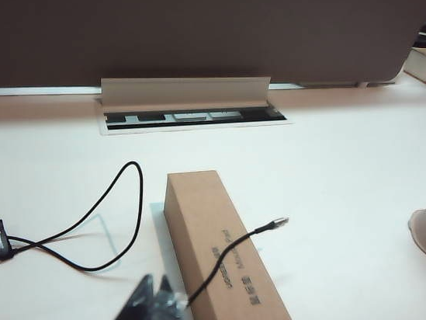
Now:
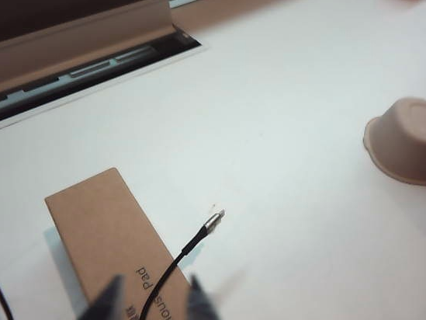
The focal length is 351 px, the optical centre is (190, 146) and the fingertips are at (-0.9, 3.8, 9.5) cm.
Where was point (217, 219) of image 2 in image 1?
[282, 222]
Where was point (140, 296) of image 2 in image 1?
[222, 244]
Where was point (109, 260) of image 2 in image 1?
[205, 218]
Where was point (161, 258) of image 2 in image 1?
[240, 229]
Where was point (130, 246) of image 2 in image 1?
[220, 216]
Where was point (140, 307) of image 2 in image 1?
[221, 249]
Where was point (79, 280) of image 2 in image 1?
[176, 231]
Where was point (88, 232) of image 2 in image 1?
[194, 200]
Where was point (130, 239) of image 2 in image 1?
[221, 212]
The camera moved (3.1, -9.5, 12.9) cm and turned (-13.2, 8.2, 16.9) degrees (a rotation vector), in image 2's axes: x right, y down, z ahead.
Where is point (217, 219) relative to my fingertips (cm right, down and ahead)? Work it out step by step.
Same point in image 1: (282, 222)
Lens distortion: small
Corrected for the turn = (282, 222) rotated by (13.2, -8.2, -16.9) degrees = (235, 119)
Disparity in y = 119 - 219 = -100 px
Pixels from centre = 119 - 146 = -27 px
Depth = (focal length * move down - pixels from centre * move ahead) / disparity = (351 * (-9.5) - (-27) * 12.9) / (-100) = (-3334.5 - (-348.3)) / (-100) = -2986.2 / (-100) = 29.9 cm
Right of the camera = (x - centre x) * depth / focal length = (217 - 190) * 29.9 / 351 = 2.3 cm
Down from the camera = (y - centre y) * depth / focal length = (219 - 146) * 29.9 / 351 = 6.2 cm
Offset = (right, down, depth) - fingertips = (2.3, 6.2, 29.9) - (-0.9, 3.8, 9.5) = (3.2, 2.4, 20.4) cm
Between the fingers? no
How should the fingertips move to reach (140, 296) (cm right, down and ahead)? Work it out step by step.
Same point in image 1: (222, 244)
Lens distortion: small
Corrected for the turn = (222, 244) rotated by (13.2, -8.2, -16.9) degrees = (186, 156)
Disparity in y = 156 - 296 = -140 px
Pixels from centre = 156 - 146 = 10 px
Depth = (focal length * move down - pixels from centre * move ahead) / disparity = (351 * (-9.5) - 10 * 12.9) / (-140) = (-3334.5 - 129) / (-140) = -3463.5 / (-140) = 24.7 cm
Right of the camera ~ -3.5 cm
Down from the camera ~ 10.4 cm
Offset = (right, down, depth) - fingertips = (-3.5, 10.4, 24.7) - (-0.9, 3.8, 9.5) = (-2.6, 6.6, 15.2) cm
Between the fingers? no
